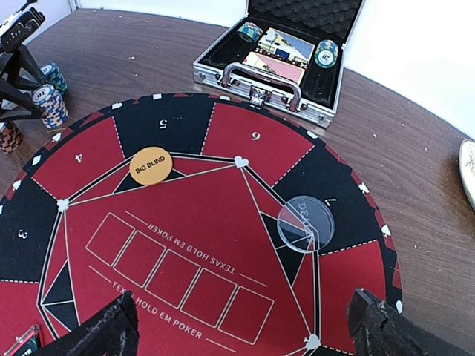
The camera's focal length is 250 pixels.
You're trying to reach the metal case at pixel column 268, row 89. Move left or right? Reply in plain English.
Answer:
Relative to the gripper, the metal case at pixel column 268, row 89 is on the right.
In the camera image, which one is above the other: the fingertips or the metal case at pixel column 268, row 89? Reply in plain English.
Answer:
The metal case at pixel column 268, row 89 appears above the fingertips in the camera image.
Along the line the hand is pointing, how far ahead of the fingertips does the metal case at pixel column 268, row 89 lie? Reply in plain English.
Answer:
Counting only the direction the gripper points, the metal case at pixel column 268, row 89 is ahead of the jaw tips by 270 millimeters.
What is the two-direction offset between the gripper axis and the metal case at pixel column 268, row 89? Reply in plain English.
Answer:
The alignment correction needed for the metal case at pixel column 268, row 89 in the tool frame is 33 millimeters to the right and 65 millimeters up.
